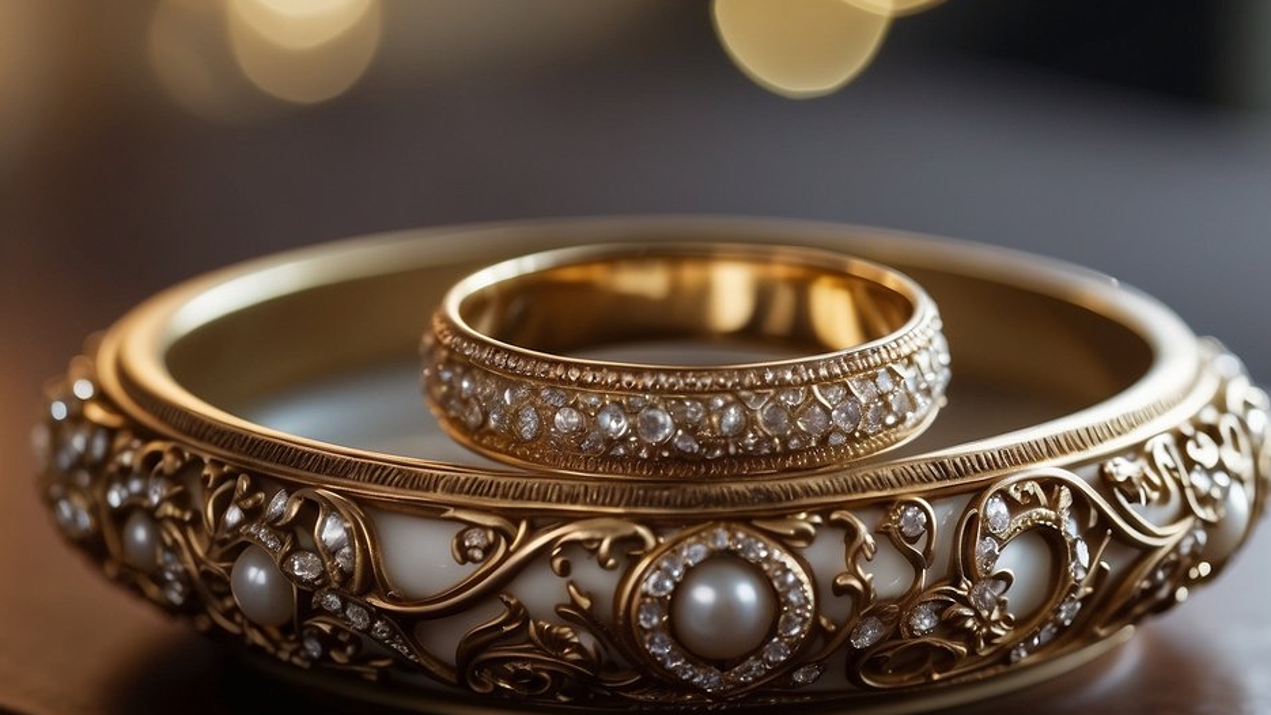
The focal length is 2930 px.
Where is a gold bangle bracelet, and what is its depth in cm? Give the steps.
Pixel: (651, 564)
Edges: (48, 485), (1255, 514)
Apparent size = √((1255 − 48)² + (514 − 485)²) = 1207 px
Physical size ≈ 6.3 cm
Depth = focal length × physical size / apparent size = 2930 × 6.3 / 1207 = 15.3 cm
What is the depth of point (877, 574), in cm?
14.7
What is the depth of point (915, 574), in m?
0.148
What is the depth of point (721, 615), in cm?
14.4
